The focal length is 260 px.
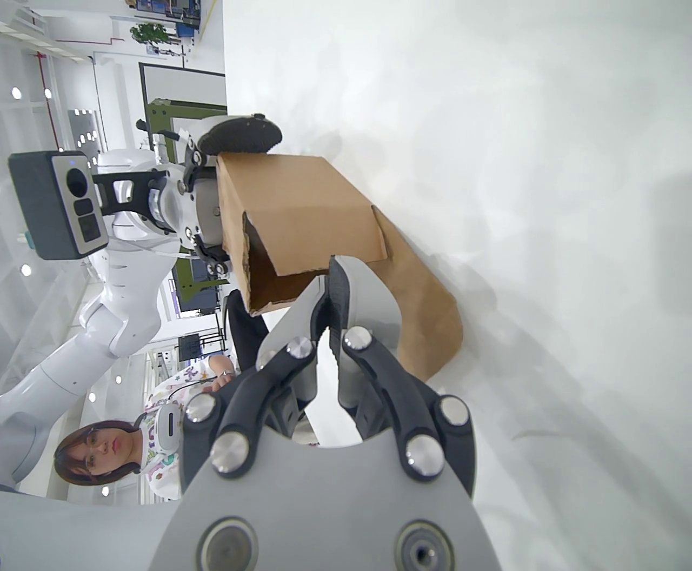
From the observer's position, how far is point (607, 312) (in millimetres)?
72

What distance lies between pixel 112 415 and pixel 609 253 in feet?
18.25

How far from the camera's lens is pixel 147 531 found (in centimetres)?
32.2

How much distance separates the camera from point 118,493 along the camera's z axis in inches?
127.32

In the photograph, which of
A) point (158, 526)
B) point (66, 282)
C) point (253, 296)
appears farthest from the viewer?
point (66, 282)

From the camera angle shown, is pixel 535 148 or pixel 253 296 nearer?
pixel 535 148

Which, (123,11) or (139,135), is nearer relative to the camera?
(123,11)

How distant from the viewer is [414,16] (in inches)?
4.58

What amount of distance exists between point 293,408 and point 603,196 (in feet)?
0.37

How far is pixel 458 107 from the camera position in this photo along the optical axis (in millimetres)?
106

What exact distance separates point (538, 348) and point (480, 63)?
0.11 meters

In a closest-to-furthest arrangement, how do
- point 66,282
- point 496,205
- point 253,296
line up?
point 496,205 < point 253,296 < point 66,282

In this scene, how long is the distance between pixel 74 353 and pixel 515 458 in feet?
1.94

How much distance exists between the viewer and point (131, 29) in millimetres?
3438

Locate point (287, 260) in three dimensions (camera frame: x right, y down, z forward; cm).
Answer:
(-2.7, -0.5, 12.9)

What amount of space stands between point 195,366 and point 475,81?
1.13 m

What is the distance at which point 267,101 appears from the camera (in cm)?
30.4

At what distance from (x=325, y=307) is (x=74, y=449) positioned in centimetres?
108.7

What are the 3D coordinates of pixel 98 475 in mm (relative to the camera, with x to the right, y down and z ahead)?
(-729, 616, 675)

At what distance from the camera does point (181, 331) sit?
452.0 centimetres

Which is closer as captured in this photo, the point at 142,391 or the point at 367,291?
the point at 367,291

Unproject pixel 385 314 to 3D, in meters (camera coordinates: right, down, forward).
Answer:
(0.016, 0.016, 0.096)

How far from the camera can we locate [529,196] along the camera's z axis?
8.8cm
